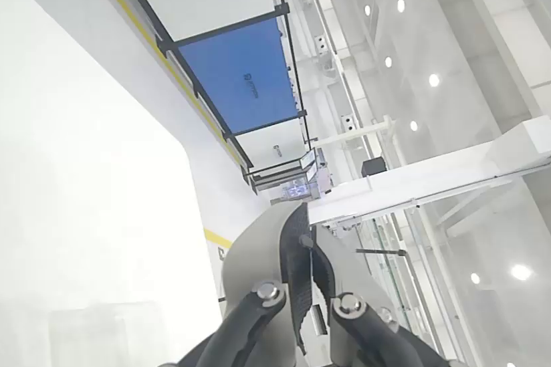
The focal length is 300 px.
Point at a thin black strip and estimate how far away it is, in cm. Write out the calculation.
Position in the image: (279, 10)
Opposite edges: (178, 46), (289, 7)
Size in pixels = √((289 − 178)² + (46 − 7)²) = 118 px
Actual size ≈ 92.3 cm
Distance = focal length × actual size ÷ size in pixels = 300 × 92.3 ÷ 118 = 234.7 cm
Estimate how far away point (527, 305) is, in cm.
336.0
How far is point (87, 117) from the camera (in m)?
0.394
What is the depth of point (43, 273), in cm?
27.6
